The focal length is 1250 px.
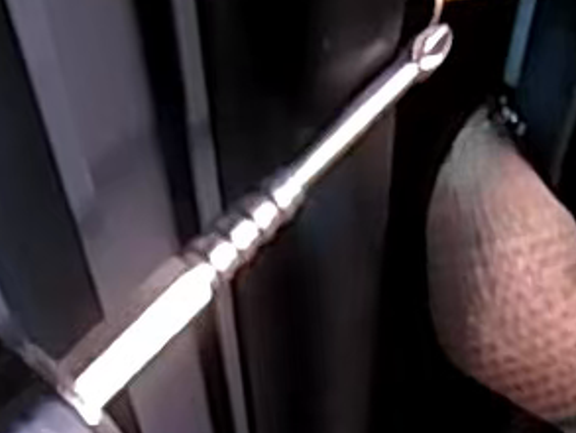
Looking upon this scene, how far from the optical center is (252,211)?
0.462 feet

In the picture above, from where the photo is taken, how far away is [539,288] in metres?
0.187

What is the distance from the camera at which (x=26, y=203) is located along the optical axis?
80.1 cm

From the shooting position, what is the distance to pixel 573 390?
0.623 feet

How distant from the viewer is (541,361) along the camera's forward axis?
0.621 ft

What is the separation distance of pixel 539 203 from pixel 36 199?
0.648m

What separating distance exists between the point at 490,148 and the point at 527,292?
2.2cm

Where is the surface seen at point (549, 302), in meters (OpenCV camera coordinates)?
(0.039, 0.013, 0.187)

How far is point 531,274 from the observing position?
187mm

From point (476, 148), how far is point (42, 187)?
648mm

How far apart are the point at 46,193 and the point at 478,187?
664 mm

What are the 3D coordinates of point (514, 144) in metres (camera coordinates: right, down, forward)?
(0.034, -0.011, 0.185)

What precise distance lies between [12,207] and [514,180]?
63.7 cm

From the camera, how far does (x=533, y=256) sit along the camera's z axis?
0.187 meters

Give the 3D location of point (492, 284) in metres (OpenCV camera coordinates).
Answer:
(0.031, 0.010, 0.188)

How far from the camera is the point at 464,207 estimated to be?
0.621 feet

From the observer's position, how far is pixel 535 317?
18.8 cm
